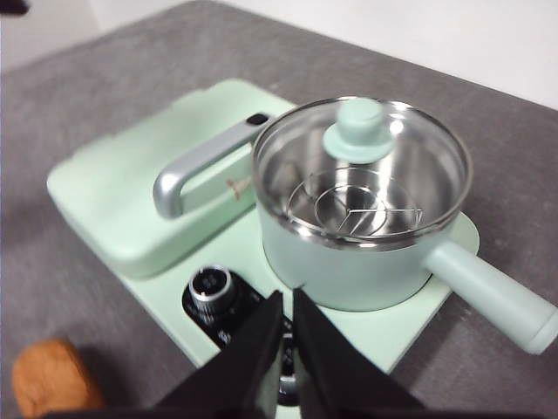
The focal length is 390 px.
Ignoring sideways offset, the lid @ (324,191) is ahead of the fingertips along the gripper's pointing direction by 22.7 centimeters.
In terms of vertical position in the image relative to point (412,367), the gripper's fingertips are further up.
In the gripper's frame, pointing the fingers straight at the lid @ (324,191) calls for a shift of 3.4 centimeters to the right and 4.1 centimeters down.
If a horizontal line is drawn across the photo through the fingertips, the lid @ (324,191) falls above it.
